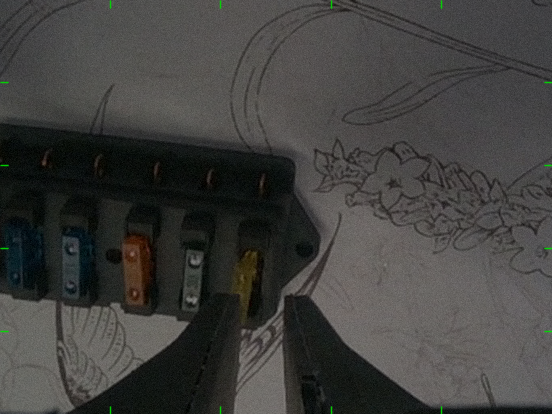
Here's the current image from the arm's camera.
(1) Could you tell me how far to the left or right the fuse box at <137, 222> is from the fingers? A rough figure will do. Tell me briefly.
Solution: Best guess: 30mm left.
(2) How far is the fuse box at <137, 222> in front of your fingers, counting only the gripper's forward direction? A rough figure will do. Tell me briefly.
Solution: Something like 28mm.
